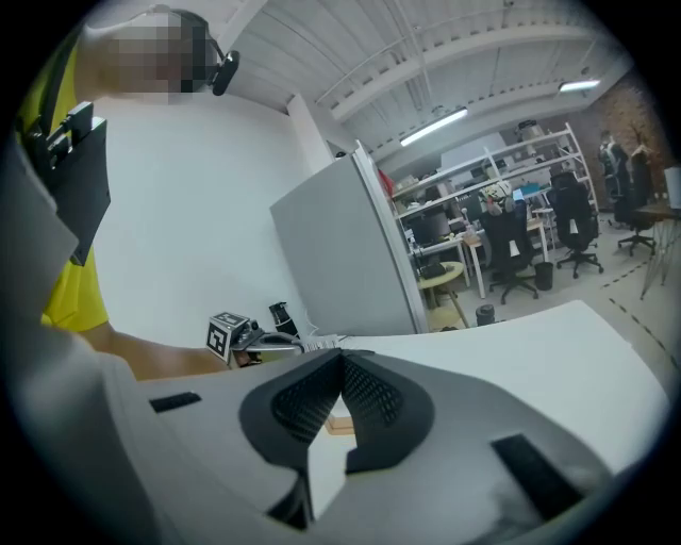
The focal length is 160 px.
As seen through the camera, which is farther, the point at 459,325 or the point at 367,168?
the point at 459,325

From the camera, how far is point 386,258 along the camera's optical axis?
603 millimetres

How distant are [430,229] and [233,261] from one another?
279.1cm

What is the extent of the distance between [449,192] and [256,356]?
361.9 cm

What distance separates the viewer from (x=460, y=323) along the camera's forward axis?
1.33 metres

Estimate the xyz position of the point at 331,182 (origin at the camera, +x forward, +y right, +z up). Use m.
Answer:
(0.622, -0.043, 0.364)

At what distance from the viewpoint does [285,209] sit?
74.0cm

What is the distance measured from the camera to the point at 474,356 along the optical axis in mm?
323

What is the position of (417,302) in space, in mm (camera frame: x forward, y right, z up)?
(576, 291, -127)

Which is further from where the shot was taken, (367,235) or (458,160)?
(458,160)

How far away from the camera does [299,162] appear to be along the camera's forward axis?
124.4 centimetres

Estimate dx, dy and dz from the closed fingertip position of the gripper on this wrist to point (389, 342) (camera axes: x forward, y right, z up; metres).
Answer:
(0.447, 0.186, -0.217)

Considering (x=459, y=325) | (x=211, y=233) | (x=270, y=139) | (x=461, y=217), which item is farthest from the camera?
(x=461, y=217)

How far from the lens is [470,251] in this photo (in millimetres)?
2371

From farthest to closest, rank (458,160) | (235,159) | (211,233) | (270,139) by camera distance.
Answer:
1. (458,160)
2. (270,139)
3. (235,159)
4. (211,233)

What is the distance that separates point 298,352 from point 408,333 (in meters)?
0.53

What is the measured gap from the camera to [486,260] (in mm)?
1494

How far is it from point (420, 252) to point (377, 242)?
202.1 centimetres

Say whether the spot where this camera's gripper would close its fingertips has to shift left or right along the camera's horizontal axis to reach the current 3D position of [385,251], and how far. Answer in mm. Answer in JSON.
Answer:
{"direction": "right", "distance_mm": 175}

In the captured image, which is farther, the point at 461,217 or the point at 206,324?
the point at 461,217

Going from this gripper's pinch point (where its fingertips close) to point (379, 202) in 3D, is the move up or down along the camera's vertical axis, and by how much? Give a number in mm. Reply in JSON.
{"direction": "up", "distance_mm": 297}

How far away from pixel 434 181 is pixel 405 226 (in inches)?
41.42

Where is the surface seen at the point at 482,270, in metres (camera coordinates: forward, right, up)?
(2.252, 2.430, -0.022)

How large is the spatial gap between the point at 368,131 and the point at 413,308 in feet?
9.95

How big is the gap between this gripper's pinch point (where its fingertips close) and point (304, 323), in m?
0.85

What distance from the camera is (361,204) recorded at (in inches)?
23.45

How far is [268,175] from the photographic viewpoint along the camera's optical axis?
37.73 inches
